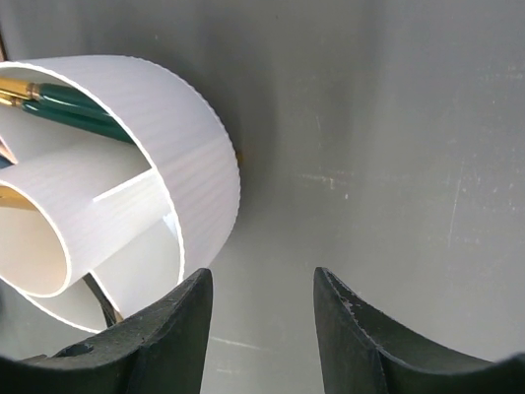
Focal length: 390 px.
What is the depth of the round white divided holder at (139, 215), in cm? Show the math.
Actual size: about 15.7 cm
Edge pixels: (83, 328), (119, 56)
Apparent size = sqrt((119 - 83)^2 + (328 - 56)^2) = 274 px
Distance from the camera = focal length * actual size / apparent size = 390 * 15.7 / 274 = 22.3 cm
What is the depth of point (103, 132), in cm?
19.4
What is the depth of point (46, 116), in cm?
17.9
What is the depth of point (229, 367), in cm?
34.7
